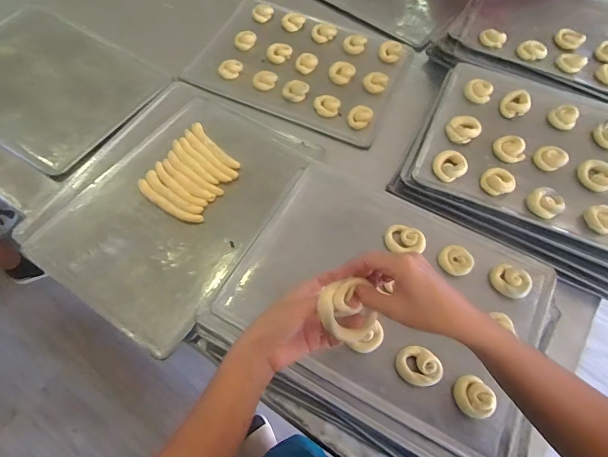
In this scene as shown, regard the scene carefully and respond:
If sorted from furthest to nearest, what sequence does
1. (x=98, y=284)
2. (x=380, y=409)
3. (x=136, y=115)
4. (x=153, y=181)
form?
(x=136, y=115), (x=153, y=181), (x=98, y=284), (x=380, y=409)

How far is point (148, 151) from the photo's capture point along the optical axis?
76.7 centimetres

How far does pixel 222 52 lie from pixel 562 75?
2.451 feet

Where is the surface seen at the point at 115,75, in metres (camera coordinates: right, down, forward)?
(-0.423, -0.341, 0.878)

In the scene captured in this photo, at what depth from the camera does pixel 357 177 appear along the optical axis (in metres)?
0.751

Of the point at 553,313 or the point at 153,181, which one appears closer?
the point at 553,313

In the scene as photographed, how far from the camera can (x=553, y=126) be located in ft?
2.475

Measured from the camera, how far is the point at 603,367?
1.401 meters

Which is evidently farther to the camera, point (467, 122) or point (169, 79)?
point (169, 79)

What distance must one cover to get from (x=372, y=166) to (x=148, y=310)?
48.5 centimetres

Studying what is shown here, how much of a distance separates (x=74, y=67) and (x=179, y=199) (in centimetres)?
46.5

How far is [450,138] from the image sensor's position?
2.400 ft

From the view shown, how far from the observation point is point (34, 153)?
0.751 m

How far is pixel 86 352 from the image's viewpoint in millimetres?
1340

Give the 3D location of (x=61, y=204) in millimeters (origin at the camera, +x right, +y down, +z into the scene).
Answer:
(-435, -43, 699)

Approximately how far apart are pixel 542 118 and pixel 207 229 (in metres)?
0.676

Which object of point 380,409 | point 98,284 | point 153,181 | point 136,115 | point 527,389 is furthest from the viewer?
point 136,115

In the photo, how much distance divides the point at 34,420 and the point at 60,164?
1.079 m

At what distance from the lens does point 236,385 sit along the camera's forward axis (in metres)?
0.388

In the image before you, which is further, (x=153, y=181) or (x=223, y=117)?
(x=223, y=117)

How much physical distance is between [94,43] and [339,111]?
0.617 meters

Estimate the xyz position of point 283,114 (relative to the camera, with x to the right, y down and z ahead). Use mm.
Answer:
(-45, -244, 837)

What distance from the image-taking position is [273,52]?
0.914 m
